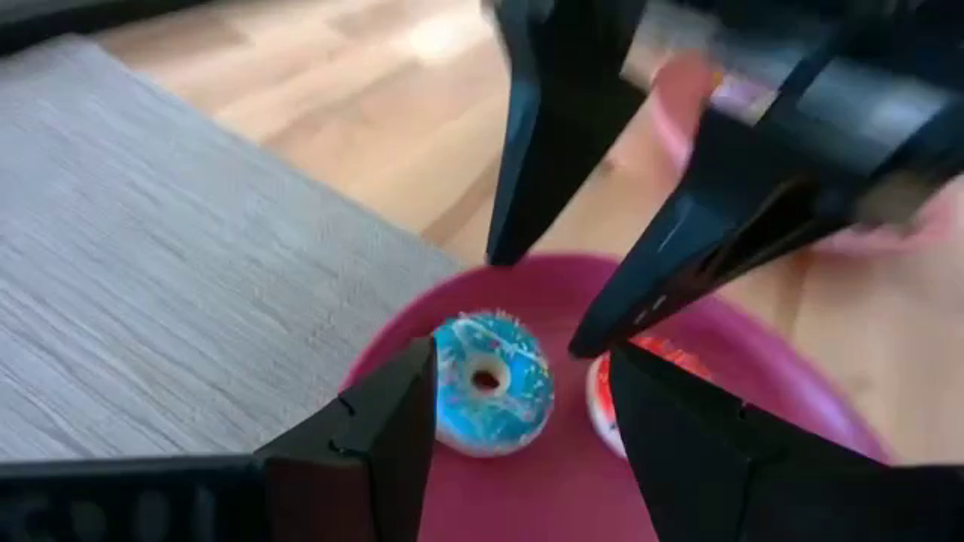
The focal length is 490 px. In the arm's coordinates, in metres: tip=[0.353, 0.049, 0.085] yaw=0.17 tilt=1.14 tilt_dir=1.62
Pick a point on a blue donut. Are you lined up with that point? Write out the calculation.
Blue donut: at (493, 401)
Going straight down, the gripper lands at: (459, 491)
Offset right in the picture ≈ 0.005 m
Offset up in the picture ≈ 0.019 m
Picture right, in the arm's axes = (cos(yaw), sin(yaw)) = (cos(0.17), sin(0.17)) = (0.986, 0.169)
Picture up, in the arm's axes = (-sin(yaw), cos(yaw)) = (-0.169, 0.986)
Move = offset right × picture right + offset up × picture up = 0.005 × (0.986, 0.169) + 0.019 × (-0.169, 0.986) = (0.002, 0.020) m
Target = tip + move = (0.353, 0.049) + (0.002, 0.020) = (0.355, 0.069) m
Distance to move = √(0.002² + 0.020²) = 0.02010 m
Lined up (within 0.02 m)? 0.02010 ≥ 0.02, so no
